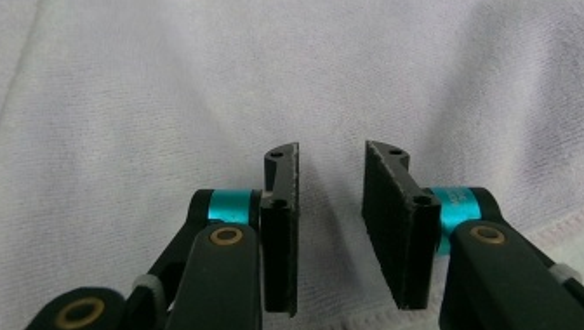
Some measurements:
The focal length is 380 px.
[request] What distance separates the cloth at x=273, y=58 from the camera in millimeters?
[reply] About 157 mm
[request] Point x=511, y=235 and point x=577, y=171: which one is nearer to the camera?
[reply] Point x=511, y=235
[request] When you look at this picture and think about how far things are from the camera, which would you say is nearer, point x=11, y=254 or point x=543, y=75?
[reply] Point x=11, y=254
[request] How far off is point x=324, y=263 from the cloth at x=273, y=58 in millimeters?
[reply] About 86 mm
